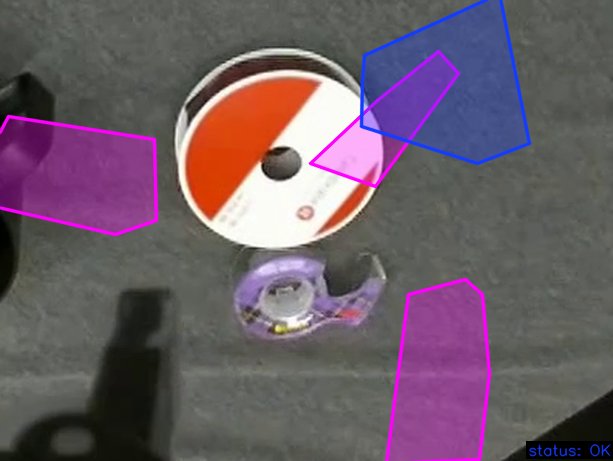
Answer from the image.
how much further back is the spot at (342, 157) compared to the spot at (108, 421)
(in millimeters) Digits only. 428
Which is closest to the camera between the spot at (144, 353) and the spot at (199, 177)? spot at (144, 353)
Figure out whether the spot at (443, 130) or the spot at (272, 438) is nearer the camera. spot at (443, 130)
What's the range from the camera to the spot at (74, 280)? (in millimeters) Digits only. 599
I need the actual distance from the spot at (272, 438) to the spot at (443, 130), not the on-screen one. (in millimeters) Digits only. 224
